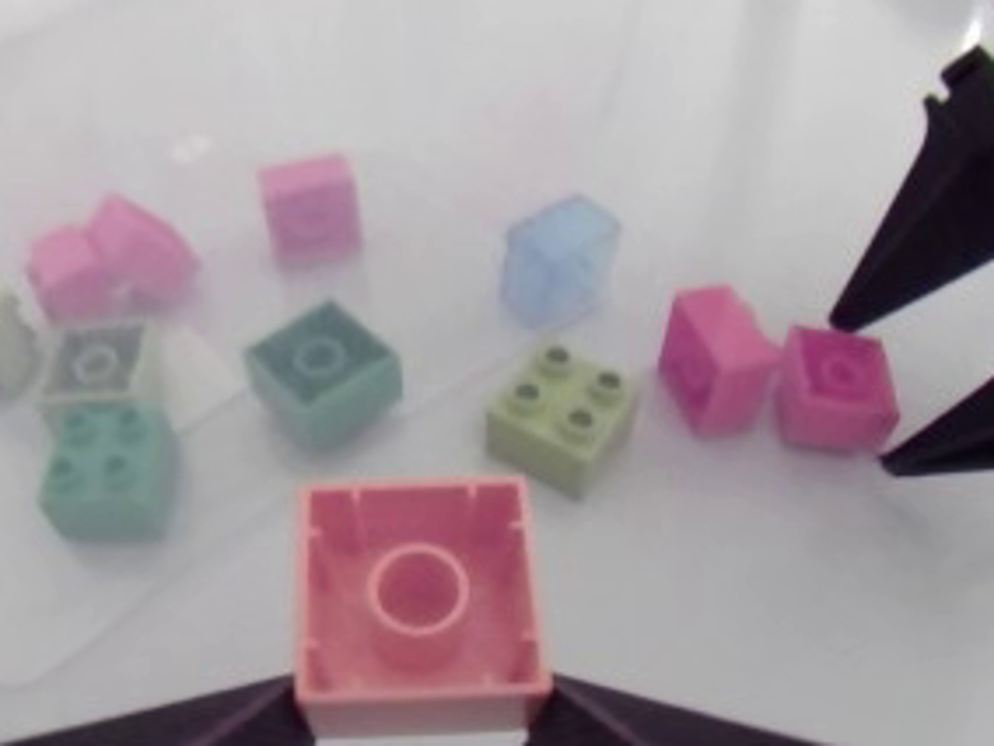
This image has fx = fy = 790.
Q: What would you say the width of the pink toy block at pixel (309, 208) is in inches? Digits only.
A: 1.2
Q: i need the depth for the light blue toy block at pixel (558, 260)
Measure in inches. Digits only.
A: 8.9
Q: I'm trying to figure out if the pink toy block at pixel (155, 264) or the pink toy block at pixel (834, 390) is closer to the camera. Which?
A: pink toy block at pixel (834, 390)
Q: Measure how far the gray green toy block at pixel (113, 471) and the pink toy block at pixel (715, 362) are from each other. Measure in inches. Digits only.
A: 6.3
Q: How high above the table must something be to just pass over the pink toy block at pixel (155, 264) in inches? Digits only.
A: 1.4
